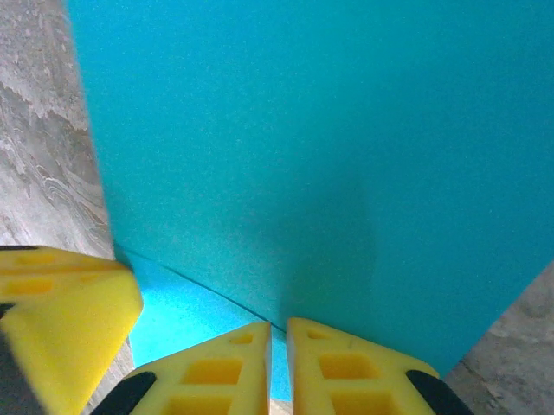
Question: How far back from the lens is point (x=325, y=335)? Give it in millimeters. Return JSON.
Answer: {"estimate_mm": 80}

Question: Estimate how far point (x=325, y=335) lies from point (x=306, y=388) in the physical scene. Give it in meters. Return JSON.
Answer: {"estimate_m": 0.020}

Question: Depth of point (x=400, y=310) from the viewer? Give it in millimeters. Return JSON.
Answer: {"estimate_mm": 69}

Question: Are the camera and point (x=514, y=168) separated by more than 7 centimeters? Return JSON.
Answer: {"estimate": false}

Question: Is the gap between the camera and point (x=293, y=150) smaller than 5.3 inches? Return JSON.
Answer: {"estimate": true}

